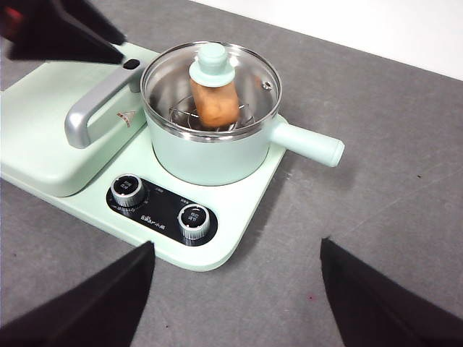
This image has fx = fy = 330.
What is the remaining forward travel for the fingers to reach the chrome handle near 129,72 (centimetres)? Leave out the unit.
30.8
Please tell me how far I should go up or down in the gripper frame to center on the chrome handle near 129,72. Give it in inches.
up: 1.6
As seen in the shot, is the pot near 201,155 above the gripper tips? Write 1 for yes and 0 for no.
1
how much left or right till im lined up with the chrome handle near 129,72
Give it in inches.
left: 5.1
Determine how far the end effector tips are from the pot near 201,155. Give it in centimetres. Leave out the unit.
23.0
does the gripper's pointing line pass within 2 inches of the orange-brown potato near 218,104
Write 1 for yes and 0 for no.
1
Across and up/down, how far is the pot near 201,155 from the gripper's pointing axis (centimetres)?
left: 3.8, down: 3.6
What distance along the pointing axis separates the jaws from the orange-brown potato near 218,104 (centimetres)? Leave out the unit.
26.4
